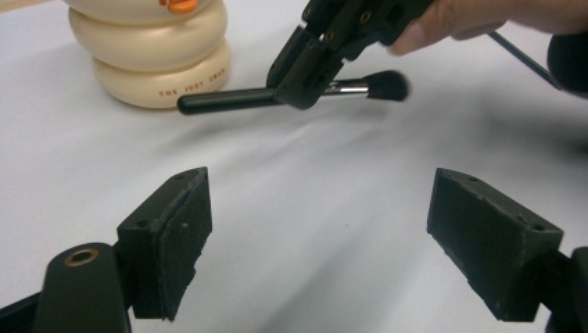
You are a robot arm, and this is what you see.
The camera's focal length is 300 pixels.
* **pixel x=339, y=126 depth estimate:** 23.4 cm
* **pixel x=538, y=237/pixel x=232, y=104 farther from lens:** Pixel x=232, y=104
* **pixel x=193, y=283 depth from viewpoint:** 15.5 cm
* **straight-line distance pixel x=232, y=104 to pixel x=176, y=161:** 5.9 cm
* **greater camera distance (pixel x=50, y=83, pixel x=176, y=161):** Pixel x=50, y=83
